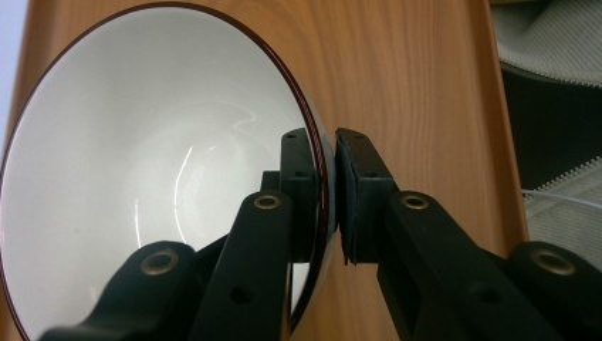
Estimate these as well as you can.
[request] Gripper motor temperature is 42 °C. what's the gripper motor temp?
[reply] 42 °C
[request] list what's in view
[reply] Bowl, wood-grain tray, black gripper, grey fabric with zipper
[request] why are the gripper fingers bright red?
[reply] They aren't red, the gripper fingers are black.
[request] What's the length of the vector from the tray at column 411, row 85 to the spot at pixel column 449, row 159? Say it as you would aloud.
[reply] five centimetres
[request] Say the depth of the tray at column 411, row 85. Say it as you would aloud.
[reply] seventeen centimetres
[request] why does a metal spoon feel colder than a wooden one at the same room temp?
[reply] Metal conducts heat away from your hand faster than wood does.
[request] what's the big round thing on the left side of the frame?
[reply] It's a white bowl with a dark brown rim.
